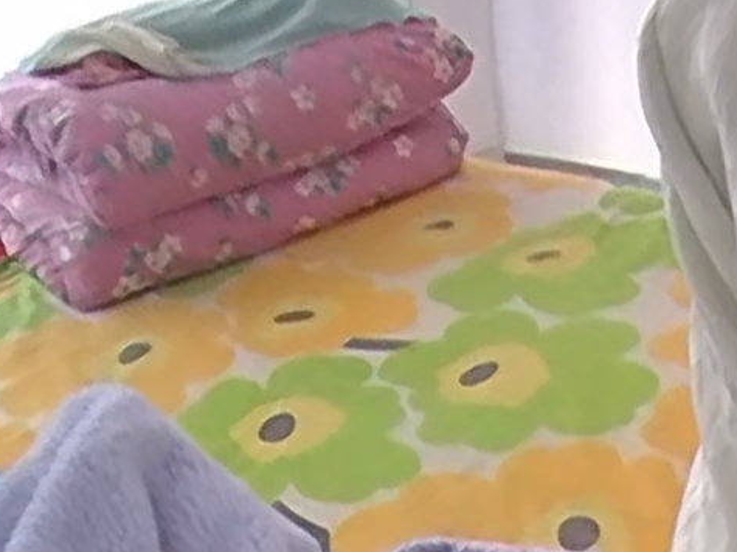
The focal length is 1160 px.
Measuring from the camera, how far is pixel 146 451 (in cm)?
70.5

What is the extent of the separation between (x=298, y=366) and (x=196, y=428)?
158 mm

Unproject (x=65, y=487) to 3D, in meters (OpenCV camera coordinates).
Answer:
(-0.168, 0.118, 0.658)

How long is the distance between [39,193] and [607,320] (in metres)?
0.77

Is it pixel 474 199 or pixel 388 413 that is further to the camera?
pixel 474 199

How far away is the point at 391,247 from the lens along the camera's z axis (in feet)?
5.10

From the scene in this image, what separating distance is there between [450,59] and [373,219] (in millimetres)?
279

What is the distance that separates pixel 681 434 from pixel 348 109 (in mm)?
772

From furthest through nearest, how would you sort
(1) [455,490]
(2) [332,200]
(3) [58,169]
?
(2) [332,200] > (3) [58,169] > (1) [455,490]

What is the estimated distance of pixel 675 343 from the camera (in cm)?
123.3

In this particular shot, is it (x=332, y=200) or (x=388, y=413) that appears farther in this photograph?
(x=332, y=200)

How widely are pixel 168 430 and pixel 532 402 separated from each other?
21.39 inches

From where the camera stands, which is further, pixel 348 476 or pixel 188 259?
pixel 188 259

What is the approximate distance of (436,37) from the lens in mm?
1708

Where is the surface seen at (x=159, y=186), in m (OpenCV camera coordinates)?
(-0.258, -0.110, 1.451)

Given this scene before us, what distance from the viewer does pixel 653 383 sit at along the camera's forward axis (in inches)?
45.99

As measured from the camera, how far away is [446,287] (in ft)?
4.62

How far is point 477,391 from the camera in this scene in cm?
120.0

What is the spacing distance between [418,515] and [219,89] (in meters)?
0.73

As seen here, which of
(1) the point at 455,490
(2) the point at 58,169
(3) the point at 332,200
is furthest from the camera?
(3) the point at 332,200

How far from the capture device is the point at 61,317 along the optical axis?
58.55 inches

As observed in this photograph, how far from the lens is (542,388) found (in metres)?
1.20

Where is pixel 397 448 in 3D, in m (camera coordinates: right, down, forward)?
(0.028, 0.166, 1.113)
